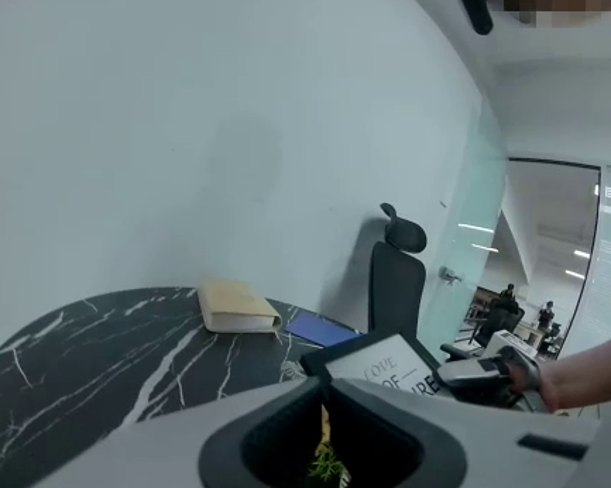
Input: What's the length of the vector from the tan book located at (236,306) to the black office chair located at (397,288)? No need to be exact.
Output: 64 centimeters
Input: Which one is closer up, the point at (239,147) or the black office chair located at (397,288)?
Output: The point at (239,147)
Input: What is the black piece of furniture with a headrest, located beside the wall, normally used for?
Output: It is normally used for sitting, typically while working at a desk or table.
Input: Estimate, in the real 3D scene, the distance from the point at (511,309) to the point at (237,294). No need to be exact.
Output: 353 centimeters
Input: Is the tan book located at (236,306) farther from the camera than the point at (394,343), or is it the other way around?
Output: The tan book located at (236,306)
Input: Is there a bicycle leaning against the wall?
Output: No, there is no bicycle.
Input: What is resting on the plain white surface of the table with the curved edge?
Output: The tabletop is black with white veining, not plain white; a thick tan book rests on it.
